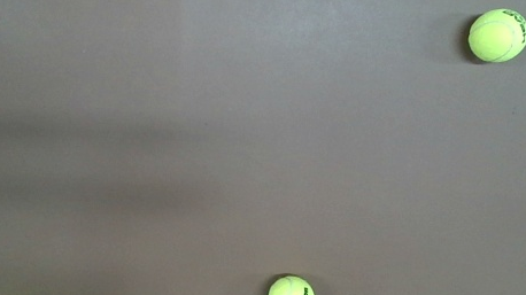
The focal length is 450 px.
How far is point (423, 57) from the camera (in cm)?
60.6
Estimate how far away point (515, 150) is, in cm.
62.9
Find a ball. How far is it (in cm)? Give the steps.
Position in the image: (499, 35)
Endpoints: (499, 9), (499, 61)
Size in pixels = 61 - 9 = 52 px
Physical size ≈ 6.4 cm
Depth = focal length × physical size / size in pixels = 450 × 6.4 / 52 = 55.4 cm
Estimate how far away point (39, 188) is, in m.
0.65
